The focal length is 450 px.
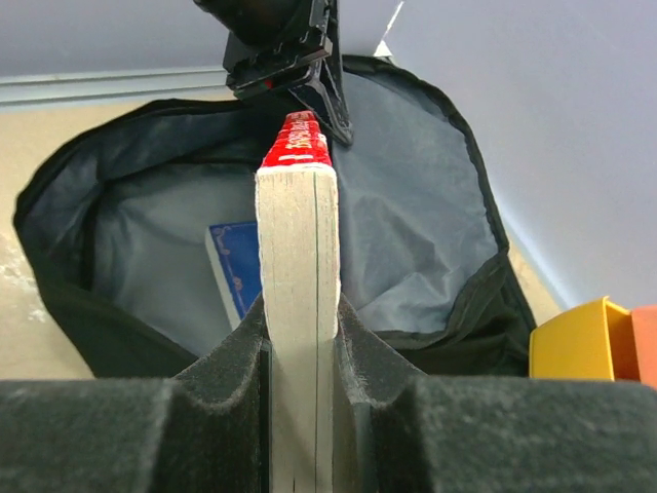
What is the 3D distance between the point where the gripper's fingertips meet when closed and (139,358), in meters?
0.21

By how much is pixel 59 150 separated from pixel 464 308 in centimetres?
35.0

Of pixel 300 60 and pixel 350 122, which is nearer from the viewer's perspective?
pixel 300 60

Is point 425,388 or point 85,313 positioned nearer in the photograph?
point 425,388

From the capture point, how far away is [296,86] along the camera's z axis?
28.0 centimetres

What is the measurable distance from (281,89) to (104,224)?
8.98 inches

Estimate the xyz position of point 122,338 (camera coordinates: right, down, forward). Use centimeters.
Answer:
(-14.1, 6.3, 29.7)

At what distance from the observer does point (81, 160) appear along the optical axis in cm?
37.2

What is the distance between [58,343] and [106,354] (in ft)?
0.26

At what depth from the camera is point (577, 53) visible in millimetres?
535

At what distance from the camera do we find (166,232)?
423 millimetres

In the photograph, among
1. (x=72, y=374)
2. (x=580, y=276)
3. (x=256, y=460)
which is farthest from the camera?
(x=580, y=276)

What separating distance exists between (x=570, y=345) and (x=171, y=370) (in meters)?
0.31

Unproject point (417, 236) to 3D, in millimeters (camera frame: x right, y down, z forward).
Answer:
(67, -7, 344)

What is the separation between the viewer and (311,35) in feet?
0.83

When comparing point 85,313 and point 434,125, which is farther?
point 434,125

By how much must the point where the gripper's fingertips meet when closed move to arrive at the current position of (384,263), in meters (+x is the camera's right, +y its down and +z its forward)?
(0.050, -0.005, 0.190)

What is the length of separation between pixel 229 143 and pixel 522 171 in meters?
0.40

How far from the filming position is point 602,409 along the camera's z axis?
0.03 m

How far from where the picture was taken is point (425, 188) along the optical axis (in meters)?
0.37

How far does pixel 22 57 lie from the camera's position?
1.646 ft

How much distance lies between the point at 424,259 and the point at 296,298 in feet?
0.86

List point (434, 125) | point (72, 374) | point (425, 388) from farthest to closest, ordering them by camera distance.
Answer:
1. point (434, 125)
2. point (72, 374)
3. point (425, 388)

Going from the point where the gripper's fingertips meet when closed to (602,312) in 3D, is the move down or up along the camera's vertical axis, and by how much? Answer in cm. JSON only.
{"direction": "down", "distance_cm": 3.3}

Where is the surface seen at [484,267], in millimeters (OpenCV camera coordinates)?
(122, 17, 357)

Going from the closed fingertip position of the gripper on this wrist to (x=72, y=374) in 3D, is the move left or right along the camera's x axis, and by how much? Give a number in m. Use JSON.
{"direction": "left", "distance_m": 0.201}

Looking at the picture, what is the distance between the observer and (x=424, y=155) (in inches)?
15.08
